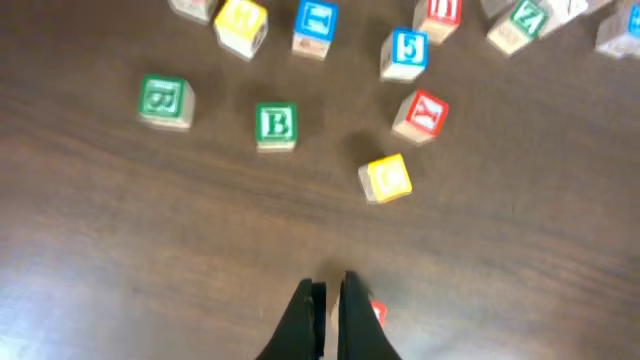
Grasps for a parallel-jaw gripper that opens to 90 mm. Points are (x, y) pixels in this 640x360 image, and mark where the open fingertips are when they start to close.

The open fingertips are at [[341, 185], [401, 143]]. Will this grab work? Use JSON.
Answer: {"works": true}

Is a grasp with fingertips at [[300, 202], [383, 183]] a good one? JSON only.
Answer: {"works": false, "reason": "finger_hits_object"}

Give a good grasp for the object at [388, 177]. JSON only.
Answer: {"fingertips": [[339, 187], [418, 169]]}

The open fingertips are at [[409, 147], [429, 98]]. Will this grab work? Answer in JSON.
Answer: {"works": true}

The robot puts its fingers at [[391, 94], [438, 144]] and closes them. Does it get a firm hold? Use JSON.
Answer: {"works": true}

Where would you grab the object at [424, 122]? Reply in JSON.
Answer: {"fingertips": [[388, 106], [440, 134]]}

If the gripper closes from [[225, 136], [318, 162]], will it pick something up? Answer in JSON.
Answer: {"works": true}

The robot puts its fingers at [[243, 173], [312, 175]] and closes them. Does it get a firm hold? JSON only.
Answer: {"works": false, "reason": "misses"}

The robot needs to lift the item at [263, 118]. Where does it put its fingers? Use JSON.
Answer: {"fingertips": [[243, 130], [307, 131]]}

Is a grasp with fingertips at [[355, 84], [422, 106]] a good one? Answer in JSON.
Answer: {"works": false, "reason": "misses"}

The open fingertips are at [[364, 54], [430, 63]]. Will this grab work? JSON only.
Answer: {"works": true}

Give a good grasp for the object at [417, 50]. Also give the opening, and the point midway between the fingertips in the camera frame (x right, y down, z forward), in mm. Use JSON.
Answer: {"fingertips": [[356, 56], [439, 65]], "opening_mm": 77, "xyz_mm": [70, -106, 288]}

